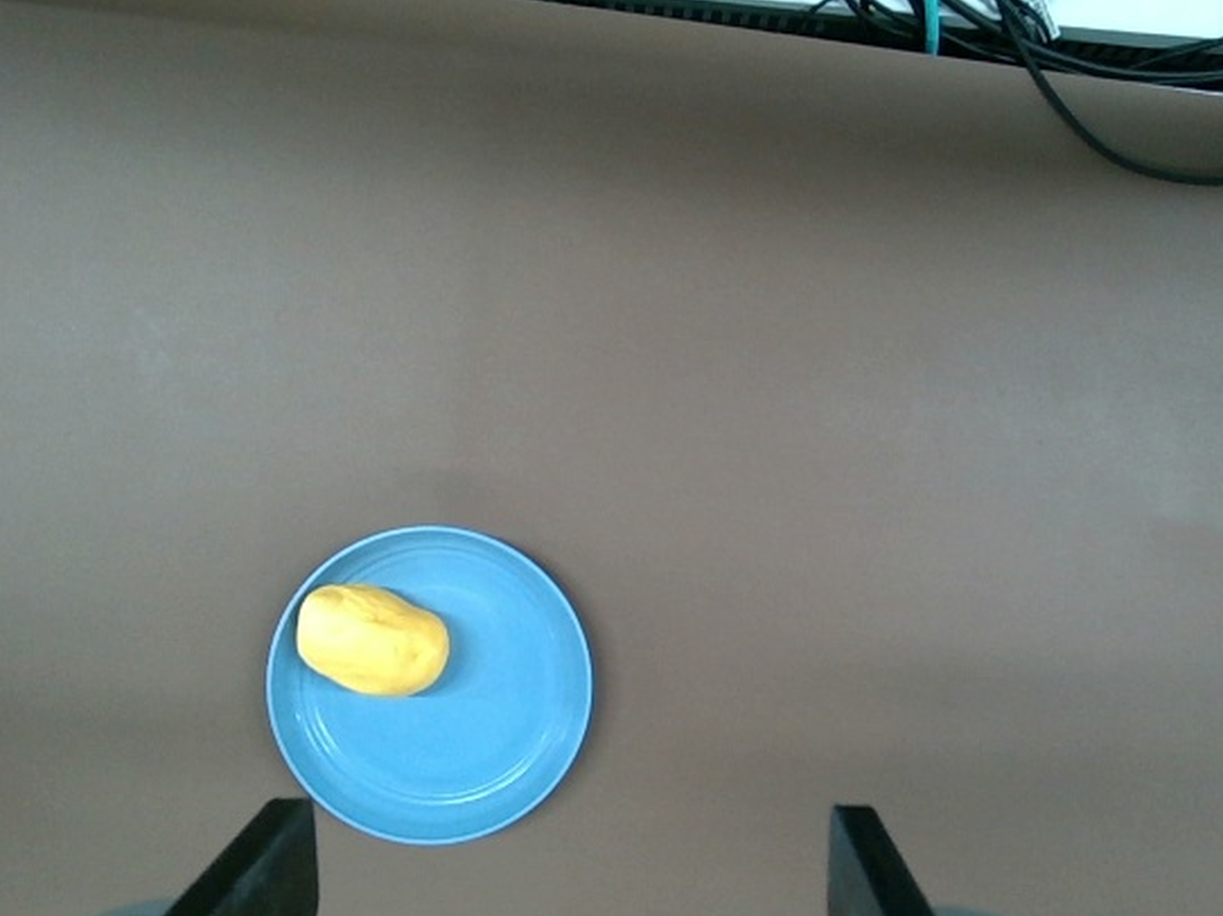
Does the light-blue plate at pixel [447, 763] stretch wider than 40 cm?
No
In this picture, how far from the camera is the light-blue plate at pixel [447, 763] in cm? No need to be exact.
Roughly 55 cm
